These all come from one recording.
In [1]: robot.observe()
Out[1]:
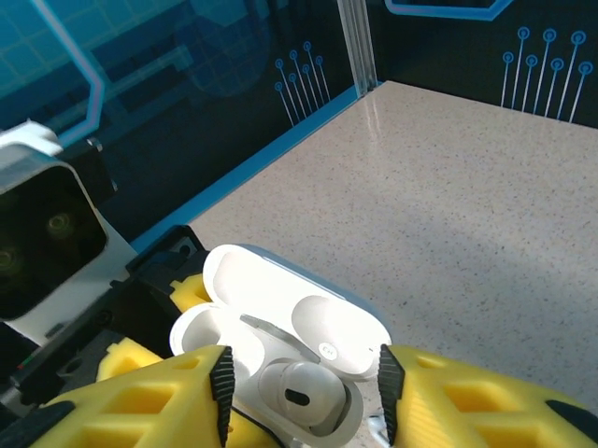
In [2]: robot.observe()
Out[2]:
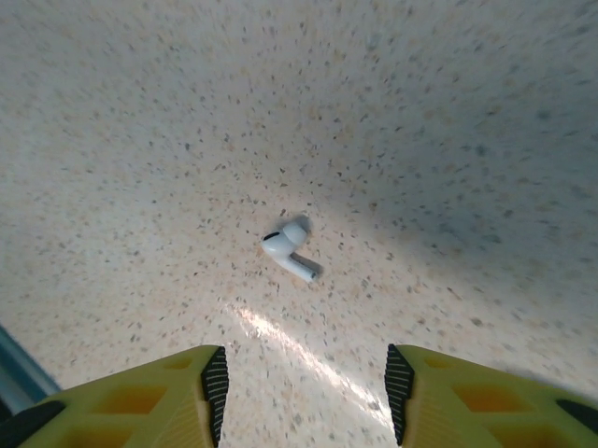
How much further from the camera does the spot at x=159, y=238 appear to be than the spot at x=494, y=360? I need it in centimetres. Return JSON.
{"result_cm": 6.7}
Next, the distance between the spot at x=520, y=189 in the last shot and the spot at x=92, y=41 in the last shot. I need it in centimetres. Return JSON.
{"result_cm": 27.3}
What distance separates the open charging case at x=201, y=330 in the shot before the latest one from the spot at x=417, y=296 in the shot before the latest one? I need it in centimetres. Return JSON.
{"result_cm": 37.5}
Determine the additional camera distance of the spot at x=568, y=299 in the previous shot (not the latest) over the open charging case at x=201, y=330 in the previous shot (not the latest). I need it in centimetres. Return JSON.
{"result_cm": 27.5}
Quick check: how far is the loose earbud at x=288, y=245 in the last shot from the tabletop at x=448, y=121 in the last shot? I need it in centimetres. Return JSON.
{"result_cm": 9.3}
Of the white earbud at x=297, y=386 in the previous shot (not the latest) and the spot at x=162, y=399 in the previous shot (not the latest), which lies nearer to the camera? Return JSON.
{"result": "spot at x=162, y=399 in the previous shot (not the latest)"}
